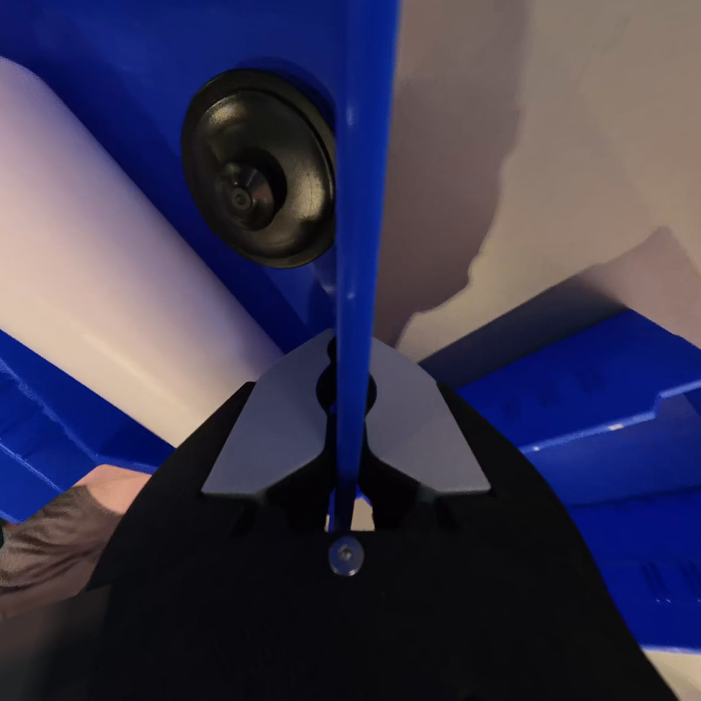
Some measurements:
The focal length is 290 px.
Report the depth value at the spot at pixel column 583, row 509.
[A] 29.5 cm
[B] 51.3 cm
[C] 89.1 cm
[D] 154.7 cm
A
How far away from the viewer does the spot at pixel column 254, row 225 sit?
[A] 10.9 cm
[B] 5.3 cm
A
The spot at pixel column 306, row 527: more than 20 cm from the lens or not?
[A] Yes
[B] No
B
